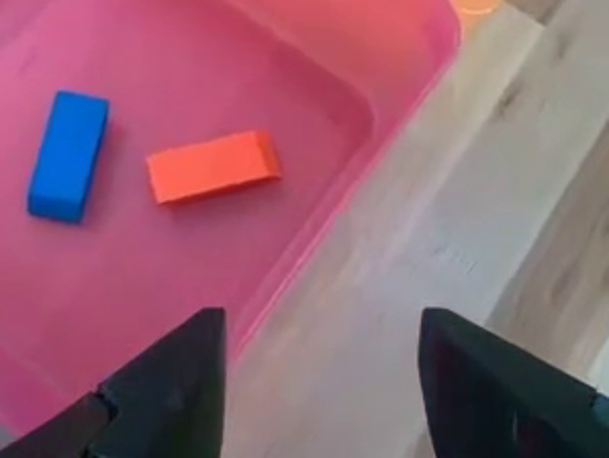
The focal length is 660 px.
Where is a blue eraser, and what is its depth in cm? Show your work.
Pixel: (76, 121)
Edge pixels: (52, 217), (83, 94)
Apparent size = √((83 - 52)² + (217 - 94)²) = 127 px
Actual size ≈ 5.0 cm
Distance from the camera = focal length · actual size / apparent size = 660 · 5.0 / 127 = 26.0 cm
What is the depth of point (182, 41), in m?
0.280
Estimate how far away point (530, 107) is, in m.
0.288
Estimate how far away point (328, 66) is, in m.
0.281
